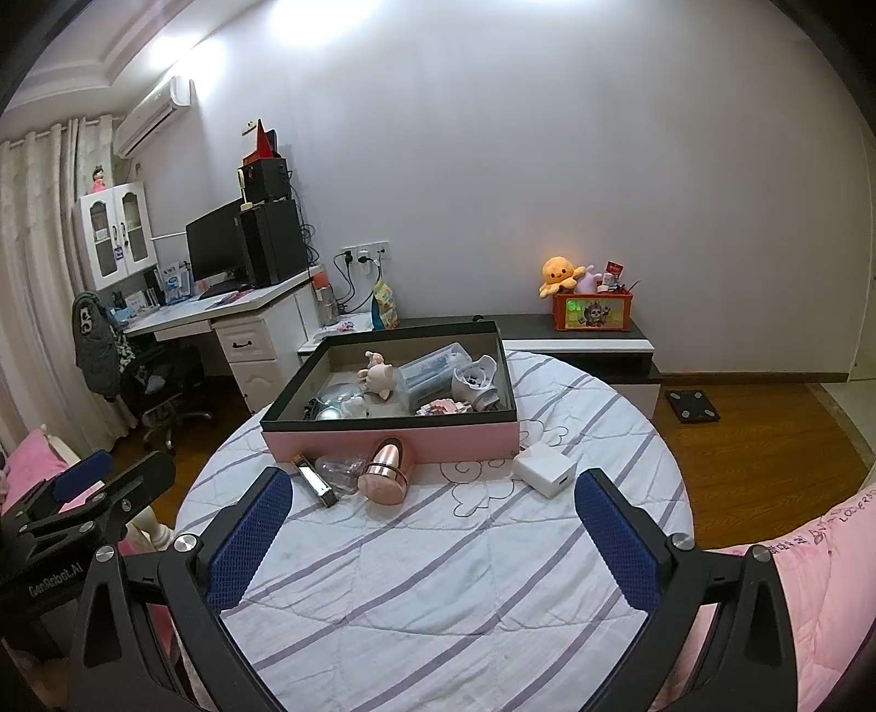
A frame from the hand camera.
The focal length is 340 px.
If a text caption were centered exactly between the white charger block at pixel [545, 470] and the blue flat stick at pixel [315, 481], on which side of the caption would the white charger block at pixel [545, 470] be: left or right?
Right
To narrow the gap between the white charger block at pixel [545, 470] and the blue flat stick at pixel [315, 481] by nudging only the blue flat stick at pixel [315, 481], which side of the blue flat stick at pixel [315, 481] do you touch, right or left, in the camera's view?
Left
